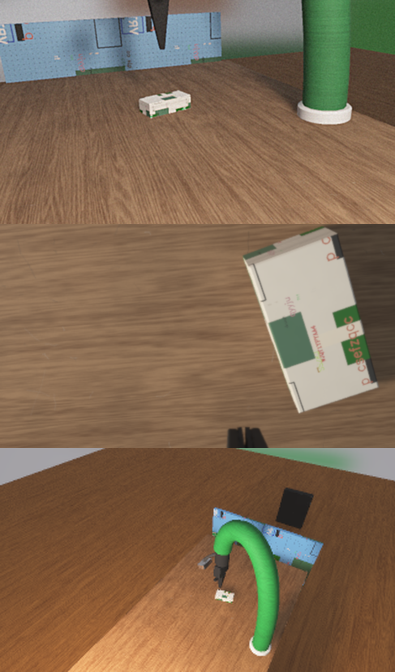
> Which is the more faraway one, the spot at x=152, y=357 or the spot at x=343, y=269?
The spot at x=152, y=357.
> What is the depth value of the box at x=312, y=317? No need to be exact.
Approximately 22 cm.
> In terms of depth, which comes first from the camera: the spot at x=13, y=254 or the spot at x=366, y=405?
The spot at x=13, y=254.
